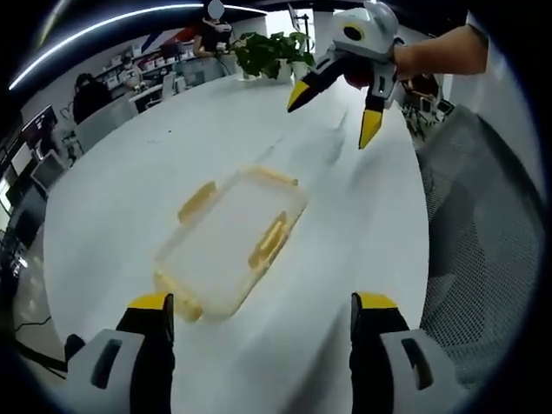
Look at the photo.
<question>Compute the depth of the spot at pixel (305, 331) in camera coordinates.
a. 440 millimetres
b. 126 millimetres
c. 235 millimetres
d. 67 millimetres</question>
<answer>b</answer>
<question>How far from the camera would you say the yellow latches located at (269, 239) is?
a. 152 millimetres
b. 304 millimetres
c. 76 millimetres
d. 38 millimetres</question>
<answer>a</answer>
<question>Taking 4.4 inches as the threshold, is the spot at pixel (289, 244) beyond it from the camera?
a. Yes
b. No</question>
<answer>a</answer>
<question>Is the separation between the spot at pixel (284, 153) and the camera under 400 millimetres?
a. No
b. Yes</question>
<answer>b</answer>
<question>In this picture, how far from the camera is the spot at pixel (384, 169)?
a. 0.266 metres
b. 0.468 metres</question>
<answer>a</answer>
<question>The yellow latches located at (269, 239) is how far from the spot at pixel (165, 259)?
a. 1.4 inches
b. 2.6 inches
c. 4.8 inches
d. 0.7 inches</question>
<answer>c</answer>
